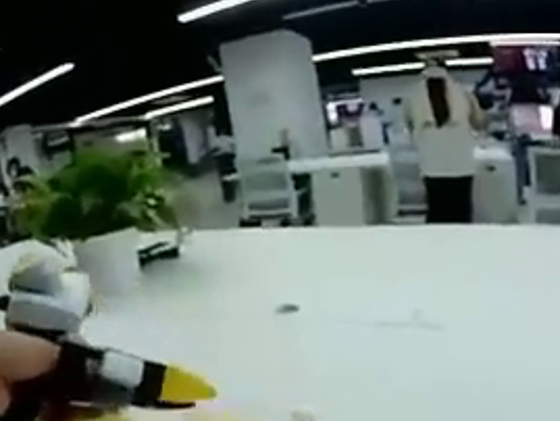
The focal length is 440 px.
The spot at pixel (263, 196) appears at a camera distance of 368 centimetres.
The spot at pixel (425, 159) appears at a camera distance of 270 centimetres.
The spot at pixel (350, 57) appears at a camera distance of 587 centimetres.
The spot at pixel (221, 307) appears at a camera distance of 73 centimetres.
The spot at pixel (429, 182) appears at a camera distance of 274 centimetres.
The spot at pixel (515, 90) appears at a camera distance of 292 centimetres.
